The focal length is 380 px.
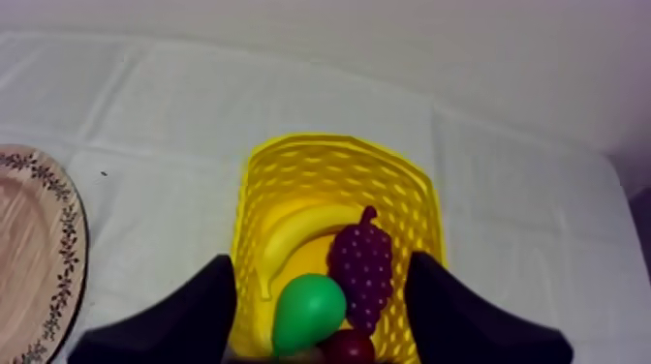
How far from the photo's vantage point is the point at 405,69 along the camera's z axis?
1.742ft

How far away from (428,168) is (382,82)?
15.5 centimetres

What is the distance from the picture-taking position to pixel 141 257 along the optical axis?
1.096 feet

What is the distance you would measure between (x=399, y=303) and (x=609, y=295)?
15.78 inches

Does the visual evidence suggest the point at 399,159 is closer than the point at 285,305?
No

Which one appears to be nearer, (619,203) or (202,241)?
(202,241)

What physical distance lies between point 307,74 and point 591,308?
54.4cm

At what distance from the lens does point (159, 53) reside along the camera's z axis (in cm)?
47.2

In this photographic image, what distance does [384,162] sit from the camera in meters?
0.355

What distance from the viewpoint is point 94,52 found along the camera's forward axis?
0.445 meters

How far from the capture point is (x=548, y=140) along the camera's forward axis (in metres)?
0.591

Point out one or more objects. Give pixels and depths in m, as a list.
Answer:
- pear (308, 309): 0.285 m
- yellow basket (290, 155): 0.341 m
- banana (294, 232): 0.358 m
- small red fruit (349, 347): 0.279 m

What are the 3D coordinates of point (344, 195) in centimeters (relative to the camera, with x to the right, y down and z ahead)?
(0.8, 1.2, 39.4)

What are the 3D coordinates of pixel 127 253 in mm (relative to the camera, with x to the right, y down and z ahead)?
(-209, 70, 331)

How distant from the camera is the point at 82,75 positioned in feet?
1.381

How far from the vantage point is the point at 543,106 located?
1.834ft

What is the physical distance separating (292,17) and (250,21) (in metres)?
0.059

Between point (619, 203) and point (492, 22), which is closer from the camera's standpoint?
point (492, 22)
